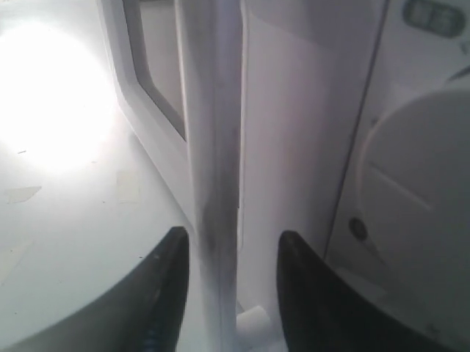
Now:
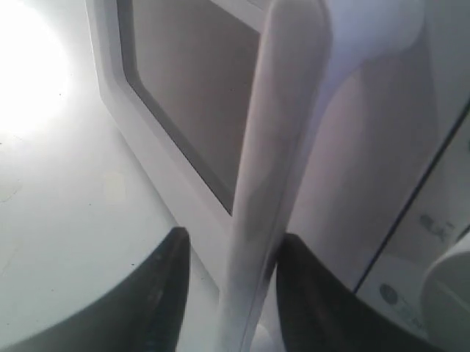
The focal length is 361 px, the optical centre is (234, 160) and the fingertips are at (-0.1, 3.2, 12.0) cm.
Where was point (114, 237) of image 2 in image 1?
[123, 231]
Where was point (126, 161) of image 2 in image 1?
[141, 162]
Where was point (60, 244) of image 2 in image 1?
[72, 240]
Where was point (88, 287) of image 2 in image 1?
[94, 280]
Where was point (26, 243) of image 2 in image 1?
[40, 239]
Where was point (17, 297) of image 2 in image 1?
[26, 290]
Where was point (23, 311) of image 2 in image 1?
[29, 304]
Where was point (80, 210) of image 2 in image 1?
[94, 208]
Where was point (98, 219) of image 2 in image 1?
[109, 215]
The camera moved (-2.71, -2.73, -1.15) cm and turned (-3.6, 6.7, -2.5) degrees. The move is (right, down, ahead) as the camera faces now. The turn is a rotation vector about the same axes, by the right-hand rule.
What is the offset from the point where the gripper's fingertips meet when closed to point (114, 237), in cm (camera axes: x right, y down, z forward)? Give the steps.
Match in image 1: (123, 231)
Lens distortion: small
With the camera's turn undone = (123, 231) rotated by (3.6, -6.7, 2.5) degrees = (74, 204)
Parallax in x = 74 - 114 = -40 px
Pixels from centre = 74 - 234 = -160 px
Depth = (focal length * move right - pixels from centre * move ahead) / parallax = (361 * (-2.71) - (-160) * (-1.15)) / (-40) = (-978.31 - 184) / (-40) = -1162.31 / (-40) = 29.1 cm
Right of the camera = (x - centre x) * depth / focal length = (114 - 234) * 29.1 / 361 = -9.7 cm
Down from the camera = (y - centre y) * depth / focal length = (237 - 160) * 29.1 / 361 = 6.2 cm
From the fingertips = (right, down, depth) - fingertips = (-9.7, 6.2, 29.1) - (-0.1, 3.2, 12.0) = (-9.6, 3.0, 17.1) cm
Between the fingers? no
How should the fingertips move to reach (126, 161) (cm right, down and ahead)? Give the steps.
Match in image 1: (141, 162)
Lens distortion: small
With the camera's turn undone = (141, 162) rotated by (3.6, -6.7, 2.5) degrees = (95, 134)
Parallax in x = 95 - 126 = -31 px
Pixels from centre = 95 - 234 = -139 px
Depth = (focal length * move right - pixels from centre * move ahead) / parallax = (361 * (-2.71) - (-139) * (-1.15)) / (-31) = (-978.31 - 159.85) / (-31) = -1138.16 / (-31) = 36.7 cm
Right of the camera = (x - centre x) * depth / focal length = (126 - 234) * 36.7 / 361 = -11.0 cm
Down from the camera = (y - centre y) * depth / focal length = (161 - 160) * 36.7 / 361 = 0.1 cm
From the fingertips = (right, down, depth) - fingertips = (-11.0, 0.1, 36.7) - (-0.1, 3.2, 12.0) = (-10.9, -3.1, 24.7) cm
Between the fingers? no
